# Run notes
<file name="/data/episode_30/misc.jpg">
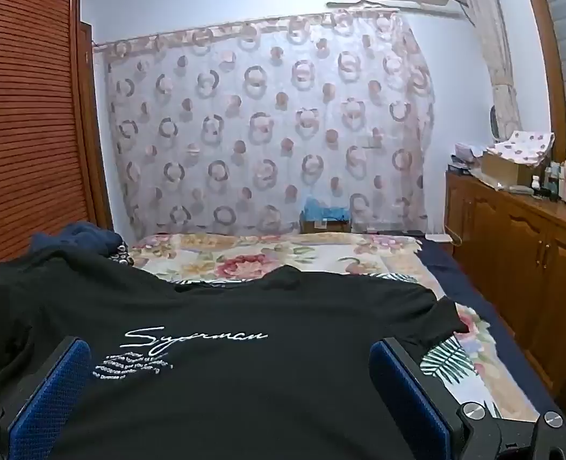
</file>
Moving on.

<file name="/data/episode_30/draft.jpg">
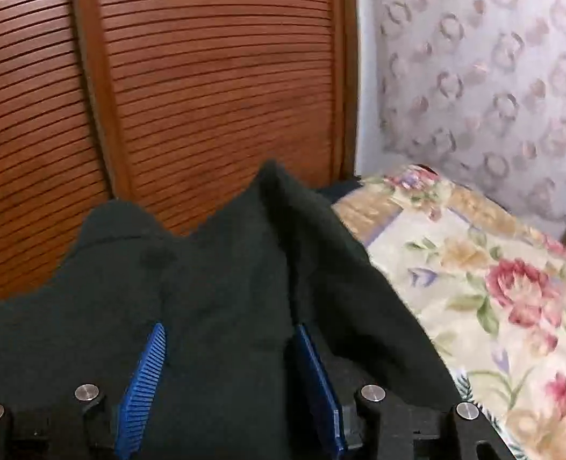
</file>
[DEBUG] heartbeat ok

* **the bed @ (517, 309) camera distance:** 1.9 feet.
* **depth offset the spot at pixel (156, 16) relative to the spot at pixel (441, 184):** -1.4 feet.
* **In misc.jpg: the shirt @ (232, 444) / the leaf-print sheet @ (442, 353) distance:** 0.9 feet.
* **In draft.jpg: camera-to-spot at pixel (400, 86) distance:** 5.7 feet.
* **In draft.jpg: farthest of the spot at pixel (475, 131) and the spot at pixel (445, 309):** The spot at pixel (475, 131).
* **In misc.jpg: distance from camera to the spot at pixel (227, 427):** 0.9 feet.
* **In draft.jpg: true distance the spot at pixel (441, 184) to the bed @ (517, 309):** 1.7 feet.
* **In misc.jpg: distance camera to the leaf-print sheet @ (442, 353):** 1.2 feet.
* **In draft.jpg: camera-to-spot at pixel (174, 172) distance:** 2.6 feet.
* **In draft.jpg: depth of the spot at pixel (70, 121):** 1.9 feet.
